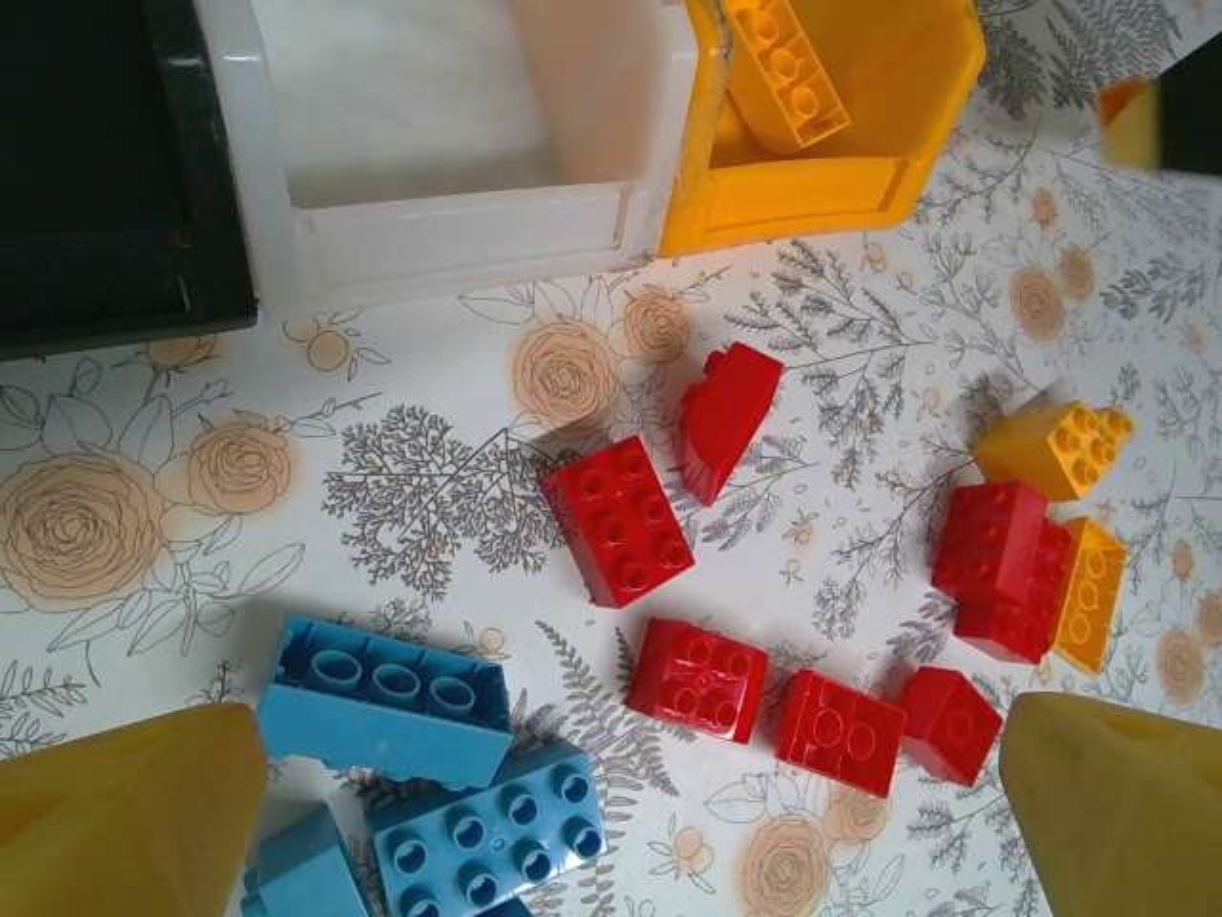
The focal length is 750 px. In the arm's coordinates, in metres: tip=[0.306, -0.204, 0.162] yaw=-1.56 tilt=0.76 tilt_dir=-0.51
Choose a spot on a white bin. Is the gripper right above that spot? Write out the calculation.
White bin: at (430, 148)
Going straight down, the gripper lands at: (427, 662)
Offset right in the image: about -0.004 m
Offset up in the image: about 0.164 m
Image right, in the arm's axes = (cos(yaw), sin(yaw)) = (cos(-1.56), sin(-1.56)) = (0.011, -1.000)
Image up, in the arm's axes = (-sin(yaw), cos(yaw)) = (1.000, 0.011)
Move = offset right * image right + offset up * image up = -0.004 * (0.011, -1.000) + 0.164 * (1.000, 0.011) = (0.164, 0.006) m
Goal = tip + move = (0.306, -0.204) + (0.164, 0.006) = (0.470, -0.198) m
Distance to move = sqrt(0.164^2 + 0.006^2) = 0.164 m
Lined up (within 0.02 m)? 0.164 >= 0.02, so no
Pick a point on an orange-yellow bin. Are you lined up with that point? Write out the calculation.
Orange-yellow bin: at (902, 58)
Going straight down, the gripper lands at: (427, 662)
Offset right in the image: about 0.156 m
Offset up in the image: about 0.210 m
Image right, in the arm's axes = (cos(yaw), sin(yaw)) = (cos(-1.56), sin(-1.56)) = (0.011, -1.000)
Image up, in the arm's axes = (-sin(yaw), cos(yaw)) = (1.000, 0.011)
Move = offset right * image right + offset up * image up = 0.156 * (0.011, -1.000) + 0.210 * (1.000, 0.011) = (0.212, -0.154) m
Goal = tip + move = (0.306, -0.204) + (0.212, -0.154) = (0.518, -0.358) m
Distance to move = sqrt(0.212^2 + (-0.154)^2) = 0.262 m
Lined up (within 0.02 m)? 0.262 >= 0.02, so no
